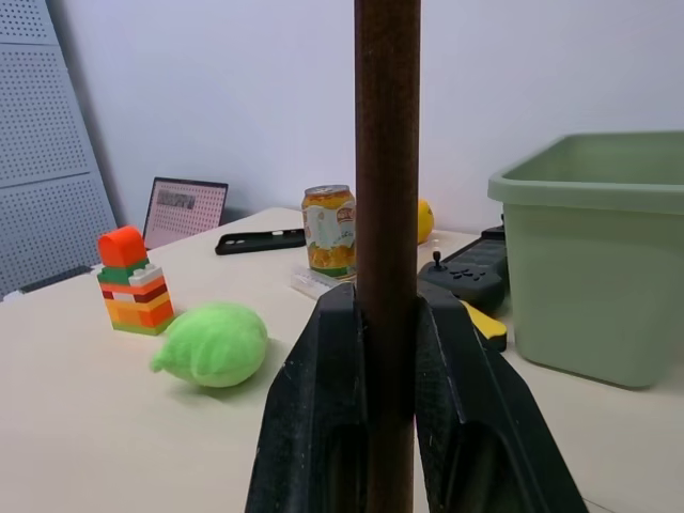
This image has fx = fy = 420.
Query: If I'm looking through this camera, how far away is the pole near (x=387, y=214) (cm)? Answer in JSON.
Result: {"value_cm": 7.8}
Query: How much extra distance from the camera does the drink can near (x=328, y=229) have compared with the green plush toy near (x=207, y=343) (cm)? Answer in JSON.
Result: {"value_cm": 17.7}
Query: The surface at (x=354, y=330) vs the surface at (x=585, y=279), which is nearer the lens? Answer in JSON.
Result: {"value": "surface at (x=354, y=330)"}
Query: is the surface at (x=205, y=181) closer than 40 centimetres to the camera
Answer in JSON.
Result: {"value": false}
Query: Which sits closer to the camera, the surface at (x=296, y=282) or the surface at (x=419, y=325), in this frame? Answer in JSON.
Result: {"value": "surface at (x=419, y=325)"}
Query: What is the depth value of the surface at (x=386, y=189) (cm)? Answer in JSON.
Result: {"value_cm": 7.7}
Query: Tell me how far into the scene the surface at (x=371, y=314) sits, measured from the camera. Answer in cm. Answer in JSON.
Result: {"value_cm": 8.2}
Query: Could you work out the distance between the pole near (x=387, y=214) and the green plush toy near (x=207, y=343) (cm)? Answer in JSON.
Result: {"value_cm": 27.3}
